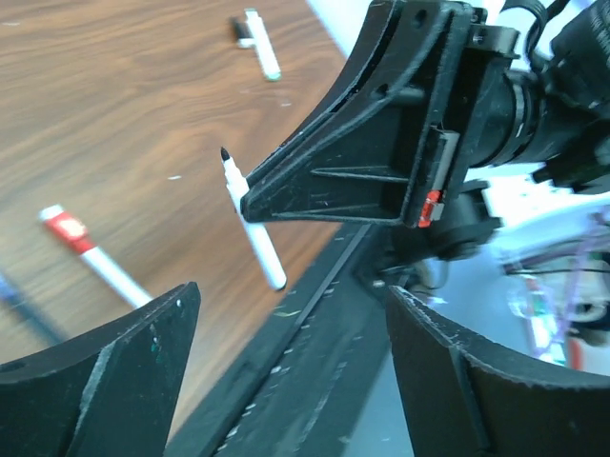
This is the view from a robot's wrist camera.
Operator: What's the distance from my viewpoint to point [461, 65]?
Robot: Its depth is about 16 centimeters.
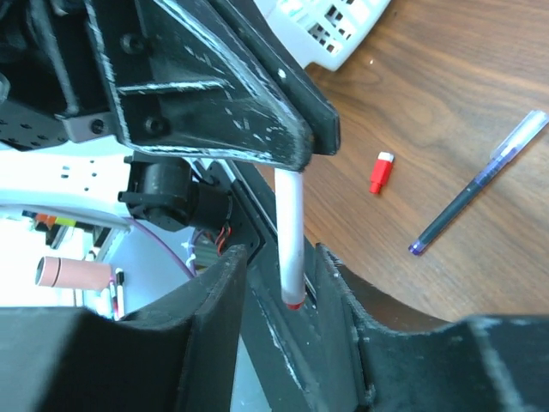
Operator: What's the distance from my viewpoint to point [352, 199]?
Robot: Its depth is about 35 centimeters.
